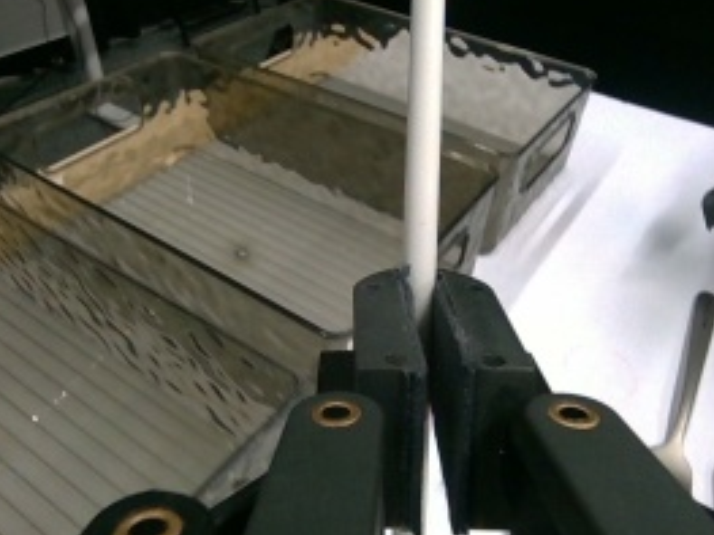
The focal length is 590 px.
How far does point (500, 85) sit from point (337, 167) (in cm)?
17.1

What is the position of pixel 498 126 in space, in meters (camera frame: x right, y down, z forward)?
(0.119, -0.119, 0.498)

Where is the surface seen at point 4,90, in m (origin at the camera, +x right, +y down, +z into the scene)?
(-1.095, -0.548, 1.852)

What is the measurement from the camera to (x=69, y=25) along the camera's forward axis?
1585mm

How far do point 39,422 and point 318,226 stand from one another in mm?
202

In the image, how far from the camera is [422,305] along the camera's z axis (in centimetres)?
11.4

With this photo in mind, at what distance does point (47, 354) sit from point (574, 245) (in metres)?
0.330

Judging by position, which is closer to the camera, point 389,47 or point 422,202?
point 422,202

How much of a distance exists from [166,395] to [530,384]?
0.252 meters

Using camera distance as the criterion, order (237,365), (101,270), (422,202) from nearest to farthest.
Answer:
(422,202) < (237,365) < (101,270)

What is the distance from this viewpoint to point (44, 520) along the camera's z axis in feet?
0.811

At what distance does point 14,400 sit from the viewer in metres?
0.289

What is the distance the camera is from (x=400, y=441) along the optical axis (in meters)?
0.078

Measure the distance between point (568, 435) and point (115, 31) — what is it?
2.421 m

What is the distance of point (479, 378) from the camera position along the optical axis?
76 mm

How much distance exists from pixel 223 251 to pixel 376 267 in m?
0.098

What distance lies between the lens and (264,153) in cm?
43.8

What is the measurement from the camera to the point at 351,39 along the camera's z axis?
21.40 inches

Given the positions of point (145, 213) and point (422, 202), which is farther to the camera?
point (145, 213)

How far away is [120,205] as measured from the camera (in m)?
0.410

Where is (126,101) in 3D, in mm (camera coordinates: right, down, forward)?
(-159, -114, 410)

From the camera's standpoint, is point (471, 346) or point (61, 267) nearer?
point (471, 346)

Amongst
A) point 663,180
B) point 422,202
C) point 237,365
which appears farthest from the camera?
point 663,180
